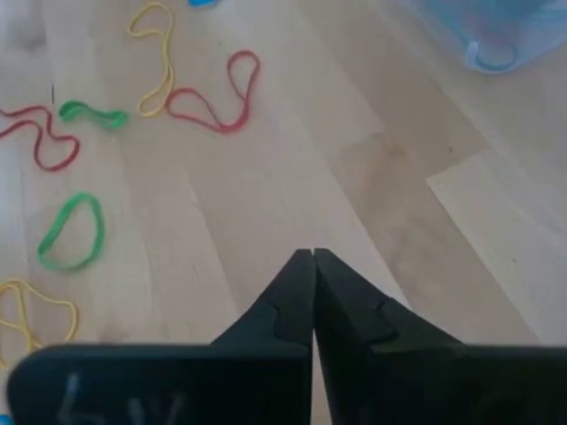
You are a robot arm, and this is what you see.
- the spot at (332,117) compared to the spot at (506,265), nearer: The spot at (506,265)
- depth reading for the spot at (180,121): 30.9 cm
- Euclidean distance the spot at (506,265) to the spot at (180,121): 25.0 cm
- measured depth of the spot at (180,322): 24.0 cm
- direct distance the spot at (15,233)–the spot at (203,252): 16.7 cm
